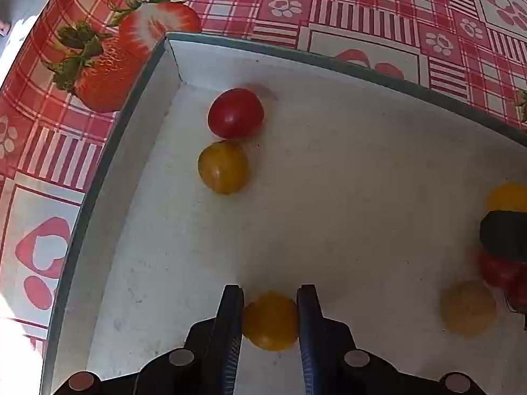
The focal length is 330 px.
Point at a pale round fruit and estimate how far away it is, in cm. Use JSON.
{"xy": [468, 304], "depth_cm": 11.0}
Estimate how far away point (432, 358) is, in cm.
12.3
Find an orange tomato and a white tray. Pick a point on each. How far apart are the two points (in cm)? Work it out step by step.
Orange tomato: at (224, 167), depth ≈ 12.3 cm
White tray: at (361, 201), depth ≈ 13.9 cm
Gap in the image plane ≈ 5.8 cm
Depth gap = 13.9 − 12.3 = 1.6 cm
Total distance = √(gap in the image plane² + depth gap²) = √(5.8² + 1.6²) = 6.0 cm
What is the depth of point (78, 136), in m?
0.136
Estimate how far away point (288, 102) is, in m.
0.149
